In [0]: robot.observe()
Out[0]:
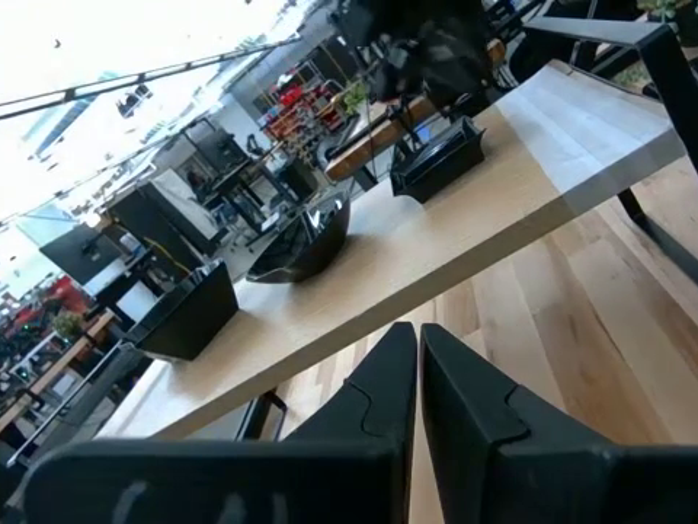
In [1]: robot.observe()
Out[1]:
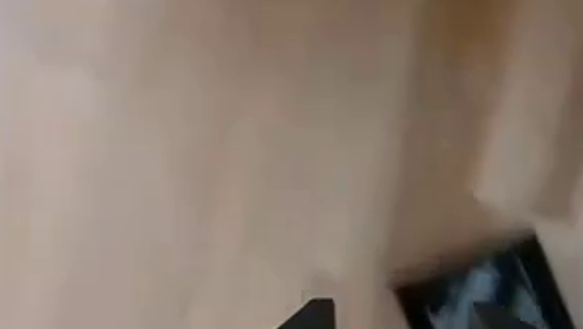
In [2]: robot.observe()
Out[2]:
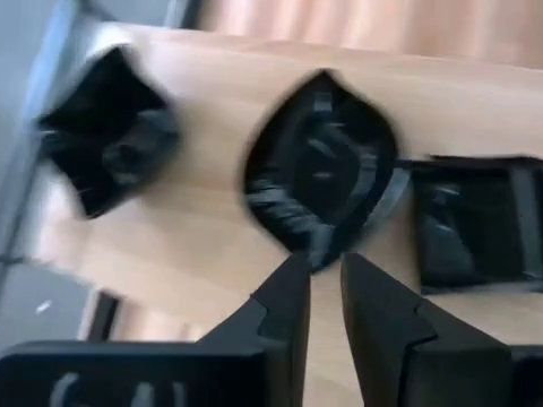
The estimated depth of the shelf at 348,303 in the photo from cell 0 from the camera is 0.25m.
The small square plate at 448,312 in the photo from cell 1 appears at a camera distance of 0.26m.
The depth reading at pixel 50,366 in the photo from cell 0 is 2.92m.
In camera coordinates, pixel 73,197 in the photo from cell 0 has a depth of 3.30m.
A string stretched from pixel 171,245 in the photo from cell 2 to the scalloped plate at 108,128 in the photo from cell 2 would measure 0.09m.
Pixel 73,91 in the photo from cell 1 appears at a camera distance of 0.30m.
